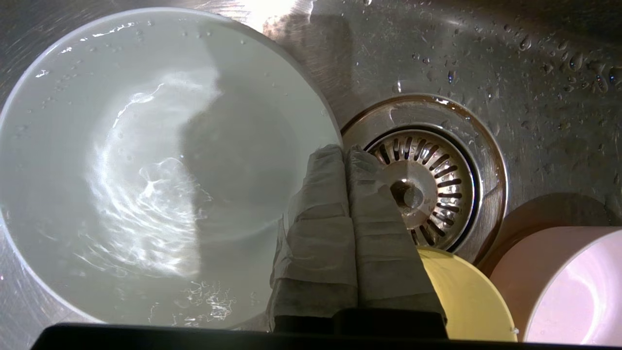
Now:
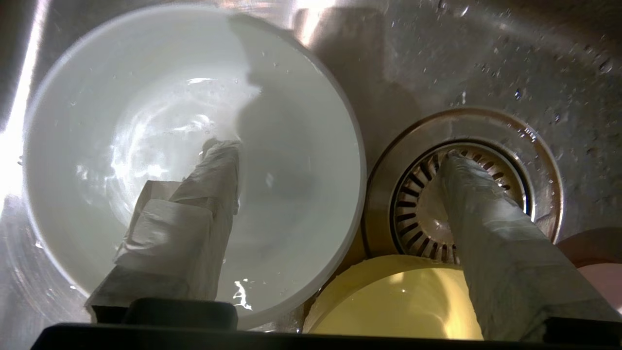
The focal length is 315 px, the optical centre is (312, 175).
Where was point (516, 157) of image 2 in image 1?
[457, 138]
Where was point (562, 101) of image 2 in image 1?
[492, 79]
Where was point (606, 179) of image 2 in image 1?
[542, 148]
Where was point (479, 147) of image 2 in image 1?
[422, 132]
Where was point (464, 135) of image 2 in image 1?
[405, 122]
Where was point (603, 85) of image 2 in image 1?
[525, 61]
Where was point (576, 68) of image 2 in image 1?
[499, 48]
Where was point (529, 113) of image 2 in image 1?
[463, 94]
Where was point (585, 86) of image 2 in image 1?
[510, 64]
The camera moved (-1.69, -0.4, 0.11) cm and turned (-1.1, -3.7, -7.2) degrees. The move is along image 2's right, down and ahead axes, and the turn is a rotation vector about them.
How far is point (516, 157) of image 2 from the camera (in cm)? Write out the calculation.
In image 1: (457, 138)
Lens distortion: small
With the camera's turn undone = (457, 138) rotated by (1.1, 3.7, 7.2) degrees = (487, 151)
Parallax in x = 487 - 516 = -29 px
Pixels from centre = 487 - 312 = 175 px
Depth = (focal length * move right - pixels from centre * move ahead) / parallax = (315 * (-1.69) - 175 * 0.11) / (-29) = (-532.35 - 19.25) / (-29) = -551.6 / (-29) = 19.0 cm
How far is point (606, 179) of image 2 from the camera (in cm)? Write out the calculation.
In image 1: (542, 148)
Lens distortion: small
With the camera's turn undone = (542, 148) rotated by (1.1, 3.7, 7.2) degrees = (577, 172)
Parallax in x = 577 - 606 = -29 px
Pixels from centre = 577 - 312 = 265 px
Depth = (focal length * move right - pixels from centre * move ahead) / parallax = (315 * (-1.69) - 265 * 0.11) / (-29) = (-532.35 - 29.15) / (-29) = -561.5 / (-29) = 19.4 cm
